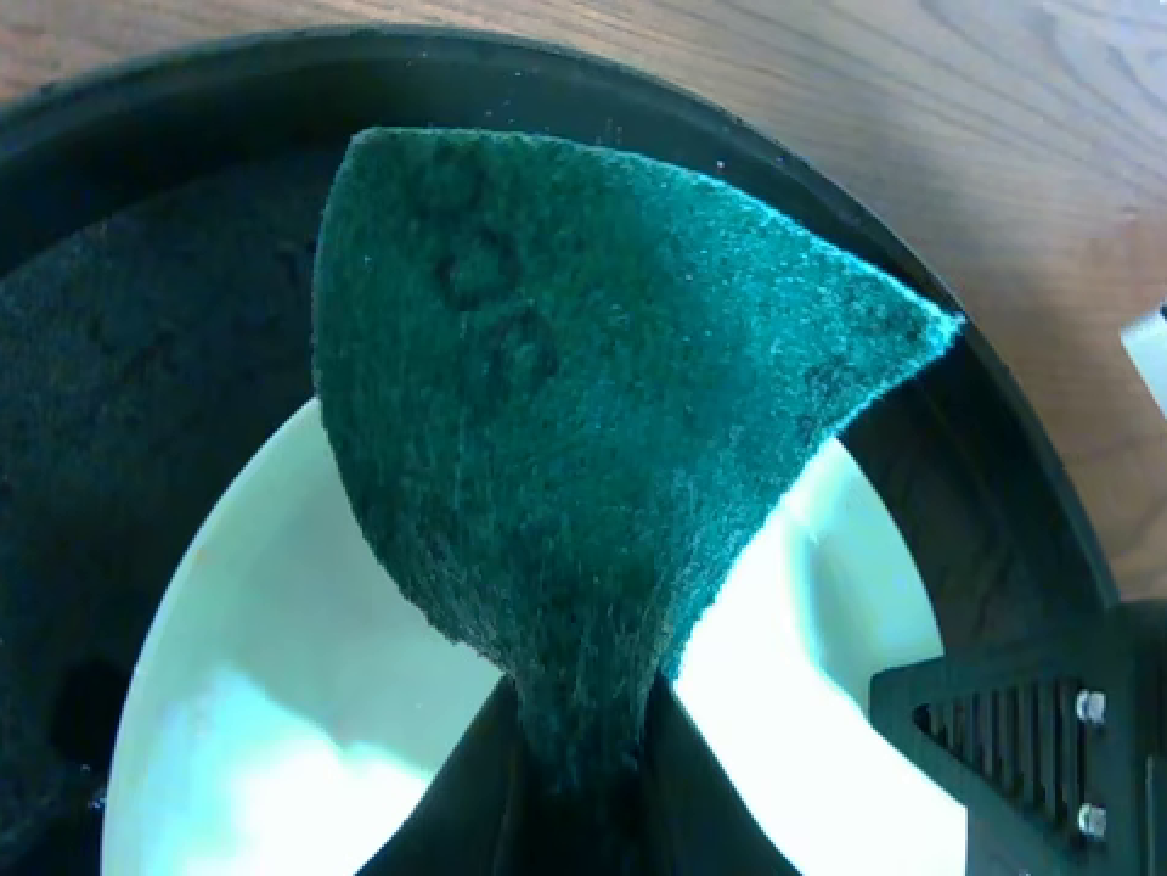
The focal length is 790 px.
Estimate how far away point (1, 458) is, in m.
0.132
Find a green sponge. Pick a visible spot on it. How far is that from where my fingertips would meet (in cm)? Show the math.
Where the fingertips would meet: at (572, 718), depth ≈ 9.5 cm
Green sponge: at (606, 344), depth ≈ 7.8 cm
Ahead = object depth - fingertip depth = 7.8 - 9.5 = -1.7 cm
Right of the fingertips ≈ 0.4 cm
Down from the fingertips ≈ -4.3 cm
Total distance = √(ahead² + right² + down²) = √((-1.7)² + 0.4² + (-4.3)²) = 4.6 cm
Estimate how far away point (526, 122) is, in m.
0.191
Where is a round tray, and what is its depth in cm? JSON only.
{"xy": [54, 271], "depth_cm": 14.2}
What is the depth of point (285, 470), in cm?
14.8
